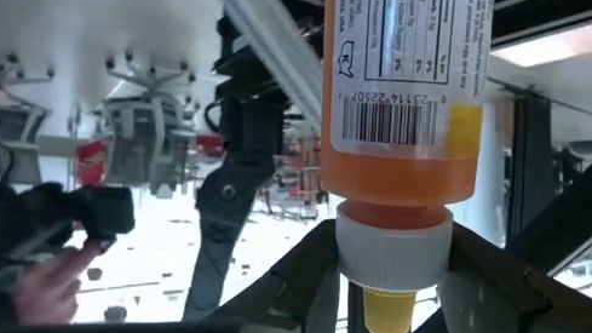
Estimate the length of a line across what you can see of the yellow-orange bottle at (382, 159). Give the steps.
True size ≈ 3.4 cm
Opposite edges: (322, 158), (476, 161)
Size in pixels = √((476 − 322)² + (161 − 158)²) = 154 px
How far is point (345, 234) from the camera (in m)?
0.089
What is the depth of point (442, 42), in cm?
7.9
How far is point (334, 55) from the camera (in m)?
0.084
